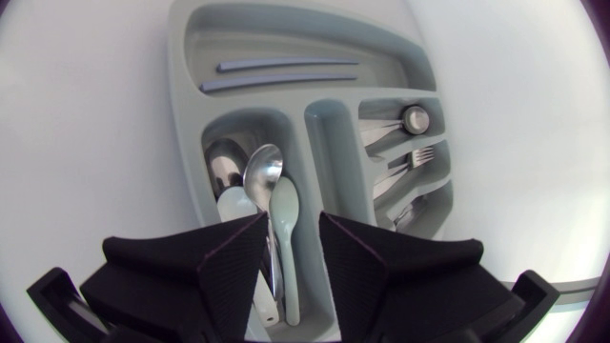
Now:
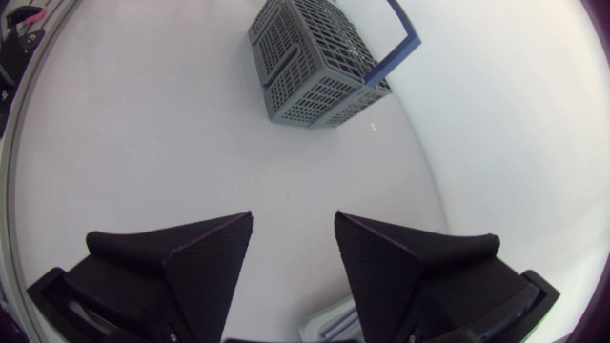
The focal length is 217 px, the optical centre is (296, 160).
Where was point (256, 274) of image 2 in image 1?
out of view
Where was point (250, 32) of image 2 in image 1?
out of view
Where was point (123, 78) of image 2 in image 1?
out of view
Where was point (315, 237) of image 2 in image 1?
out of view
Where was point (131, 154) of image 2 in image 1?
out of view
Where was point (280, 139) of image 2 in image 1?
out of view
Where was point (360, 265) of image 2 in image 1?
on the gripper
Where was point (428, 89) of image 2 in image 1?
out of view
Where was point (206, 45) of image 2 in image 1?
out of view
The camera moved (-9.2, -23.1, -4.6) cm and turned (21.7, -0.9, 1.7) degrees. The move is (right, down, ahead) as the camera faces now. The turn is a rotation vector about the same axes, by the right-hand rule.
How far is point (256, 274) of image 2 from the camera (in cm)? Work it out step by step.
In image 1: out of view, so can't triangulate
Depth ≈ 20.2 cm
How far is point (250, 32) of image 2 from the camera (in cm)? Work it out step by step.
In image 1: out of view, so can't triangulate
Depth ≈ 33.9 cm
